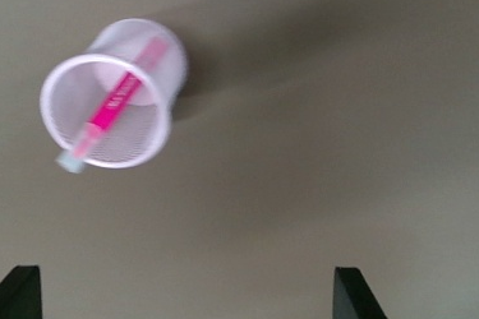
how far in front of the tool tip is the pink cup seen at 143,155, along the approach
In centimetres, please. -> 19.9 centimetres
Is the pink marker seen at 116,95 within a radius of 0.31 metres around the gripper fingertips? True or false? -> true
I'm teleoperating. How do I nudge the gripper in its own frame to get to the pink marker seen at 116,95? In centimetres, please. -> 6.9 centimetres to the left / 4.0 centimetres up / 21.7 centimetres forward
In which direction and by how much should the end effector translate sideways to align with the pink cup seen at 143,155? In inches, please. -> 1.8 inches to the left
